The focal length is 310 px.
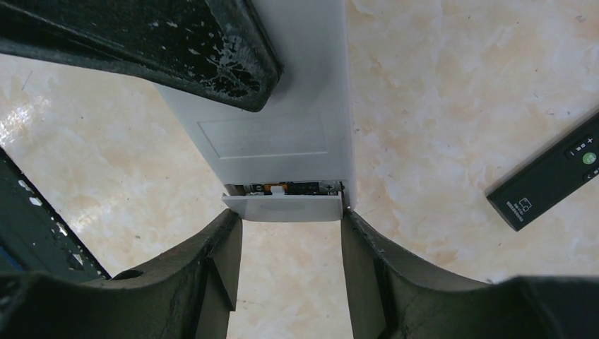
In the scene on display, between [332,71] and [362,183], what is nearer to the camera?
[332,71]

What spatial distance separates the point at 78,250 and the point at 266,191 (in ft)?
0.84

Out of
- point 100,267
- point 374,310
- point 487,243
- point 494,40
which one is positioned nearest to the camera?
point 374,310

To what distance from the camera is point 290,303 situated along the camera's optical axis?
286 millimetres

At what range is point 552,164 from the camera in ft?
0.75

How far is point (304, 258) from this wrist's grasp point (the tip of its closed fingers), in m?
0.14

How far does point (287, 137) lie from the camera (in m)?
0.09

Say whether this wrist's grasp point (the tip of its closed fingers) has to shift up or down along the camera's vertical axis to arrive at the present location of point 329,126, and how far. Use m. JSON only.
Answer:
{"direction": "up", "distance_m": 0.034}

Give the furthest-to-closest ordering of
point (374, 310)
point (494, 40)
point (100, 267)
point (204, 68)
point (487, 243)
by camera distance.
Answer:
1. point (100, 267)
2. point (487, 243)
3. point (494, 40)
4. point (374, 310)
5. point (204, 68)

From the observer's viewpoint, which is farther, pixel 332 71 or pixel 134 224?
pixel 134 224

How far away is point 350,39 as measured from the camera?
22.4 cm

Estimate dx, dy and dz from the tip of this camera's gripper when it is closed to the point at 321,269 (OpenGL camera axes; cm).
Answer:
(2.3, -6.8, -12.6)

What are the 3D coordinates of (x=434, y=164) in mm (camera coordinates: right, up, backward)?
(109, 6, -245)

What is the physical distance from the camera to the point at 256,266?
10.90 inches

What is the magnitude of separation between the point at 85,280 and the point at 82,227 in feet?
0.18

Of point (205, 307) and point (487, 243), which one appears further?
point (487, 243)

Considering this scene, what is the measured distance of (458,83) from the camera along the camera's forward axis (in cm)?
22.9

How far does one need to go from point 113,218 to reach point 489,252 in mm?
333

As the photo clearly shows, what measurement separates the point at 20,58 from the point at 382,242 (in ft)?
1.00

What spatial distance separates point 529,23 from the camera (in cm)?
21.6

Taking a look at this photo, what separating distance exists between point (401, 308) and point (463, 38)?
0.735ft

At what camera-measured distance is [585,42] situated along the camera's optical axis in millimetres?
218

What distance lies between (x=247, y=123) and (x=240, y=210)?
0.05 metres

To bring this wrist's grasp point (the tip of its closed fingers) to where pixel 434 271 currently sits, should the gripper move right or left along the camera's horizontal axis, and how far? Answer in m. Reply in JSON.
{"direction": "right", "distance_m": 0.038}

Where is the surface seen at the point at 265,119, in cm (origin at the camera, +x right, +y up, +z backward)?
(-1.0, 1.5, -8.9)

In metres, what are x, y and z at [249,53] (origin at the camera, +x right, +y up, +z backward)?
(-0.010, 0.023, -0.061)

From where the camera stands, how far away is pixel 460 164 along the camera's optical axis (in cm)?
24.5
